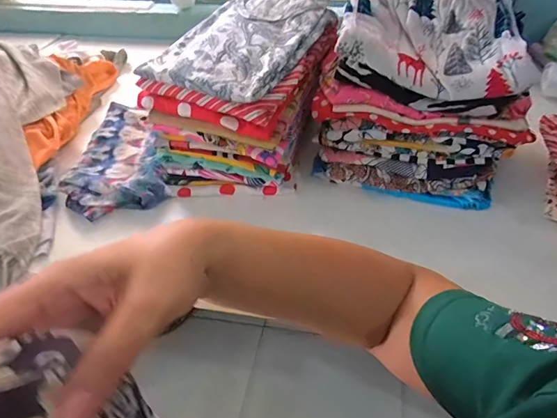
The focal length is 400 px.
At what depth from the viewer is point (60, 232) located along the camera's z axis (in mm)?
562

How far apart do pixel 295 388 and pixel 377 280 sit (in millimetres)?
706

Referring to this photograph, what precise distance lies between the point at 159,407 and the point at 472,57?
1.074m

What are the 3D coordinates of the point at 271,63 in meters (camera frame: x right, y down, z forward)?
(-0.007, -0.172, 0.461)

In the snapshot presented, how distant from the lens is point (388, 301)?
0.349 m

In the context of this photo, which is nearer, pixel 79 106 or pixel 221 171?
pixel 221 171

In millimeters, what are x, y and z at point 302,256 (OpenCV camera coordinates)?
(19, 36, 307)

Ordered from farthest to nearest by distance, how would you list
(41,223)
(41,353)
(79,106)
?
(79,106) → (41,223) → (41,353)

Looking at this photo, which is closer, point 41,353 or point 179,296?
point 41,353

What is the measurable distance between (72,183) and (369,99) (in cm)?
43.3

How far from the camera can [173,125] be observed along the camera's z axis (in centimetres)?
52.1

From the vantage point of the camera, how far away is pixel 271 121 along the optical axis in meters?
0.466

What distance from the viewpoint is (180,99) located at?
0.491 meters

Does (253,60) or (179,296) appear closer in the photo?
(179,296)

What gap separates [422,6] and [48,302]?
0.523 meters

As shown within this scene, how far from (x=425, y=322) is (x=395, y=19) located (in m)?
0.386

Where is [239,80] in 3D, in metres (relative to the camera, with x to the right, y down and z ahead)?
(-0.044, -0.146, 0.449)

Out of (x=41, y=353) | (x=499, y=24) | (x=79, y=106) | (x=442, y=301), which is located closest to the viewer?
(x=41, y=353)

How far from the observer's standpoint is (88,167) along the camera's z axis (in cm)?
63.2

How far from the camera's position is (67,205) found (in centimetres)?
58.3

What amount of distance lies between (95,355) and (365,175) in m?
0.421

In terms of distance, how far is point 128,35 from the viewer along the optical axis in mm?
1029

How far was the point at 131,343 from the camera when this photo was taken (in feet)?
0.667
